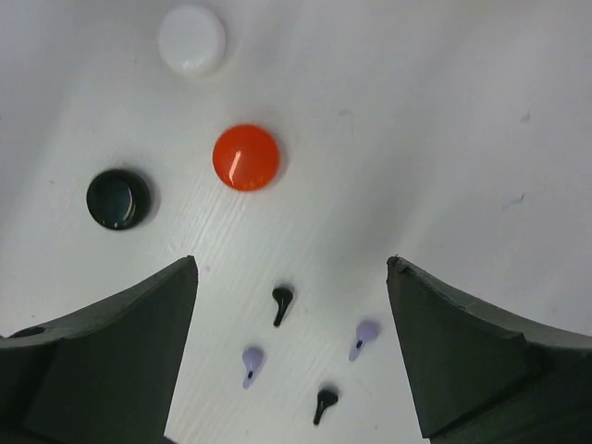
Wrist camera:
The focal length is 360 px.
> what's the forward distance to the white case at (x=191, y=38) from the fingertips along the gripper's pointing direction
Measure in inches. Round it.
7 in
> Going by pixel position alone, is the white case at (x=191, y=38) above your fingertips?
yes
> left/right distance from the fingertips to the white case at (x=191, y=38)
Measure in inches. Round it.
3 in left
